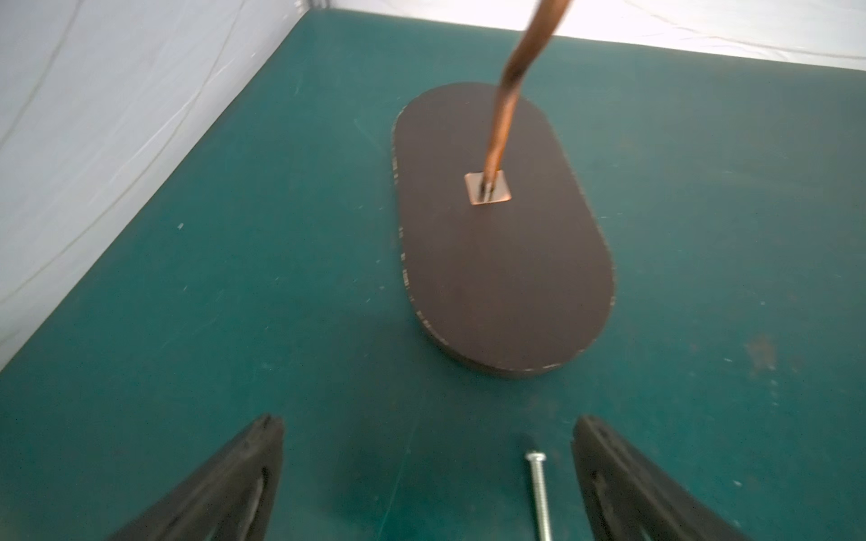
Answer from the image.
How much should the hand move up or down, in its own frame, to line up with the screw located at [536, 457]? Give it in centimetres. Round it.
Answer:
5 centimetres down
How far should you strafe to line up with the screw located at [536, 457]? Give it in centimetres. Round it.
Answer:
5 centimetres right
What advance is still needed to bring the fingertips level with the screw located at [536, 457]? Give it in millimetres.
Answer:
approx. 25 millimetres
